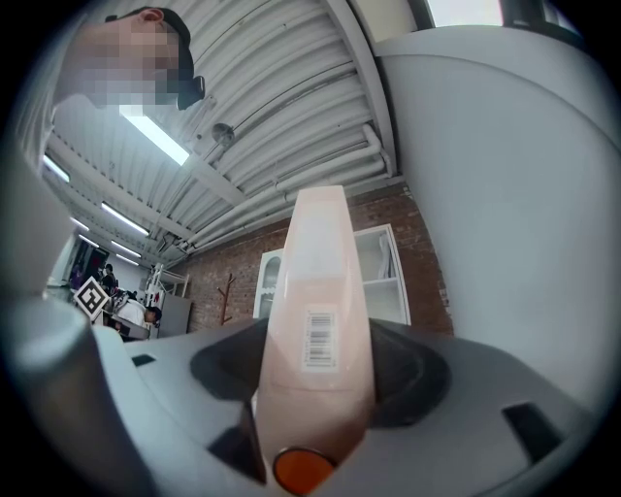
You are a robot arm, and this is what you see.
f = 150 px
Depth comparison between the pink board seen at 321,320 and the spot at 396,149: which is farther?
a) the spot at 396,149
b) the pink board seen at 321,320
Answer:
a) the spot at 396,149
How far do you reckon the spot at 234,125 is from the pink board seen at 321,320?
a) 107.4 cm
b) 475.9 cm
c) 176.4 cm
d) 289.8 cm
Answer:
c) 176.4 cm
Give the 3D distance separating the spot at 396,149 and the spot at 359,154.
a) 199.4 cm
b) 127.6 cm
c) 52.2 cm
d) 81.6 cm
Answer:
c) 52.2 cm
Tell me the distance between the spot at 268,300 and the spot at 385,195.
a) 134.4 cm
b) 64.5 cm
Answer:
a) 134.4 cm
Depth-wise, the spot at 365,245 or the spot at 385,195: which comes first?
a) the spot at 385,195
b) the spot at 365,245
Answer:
b) the spot at 365,245
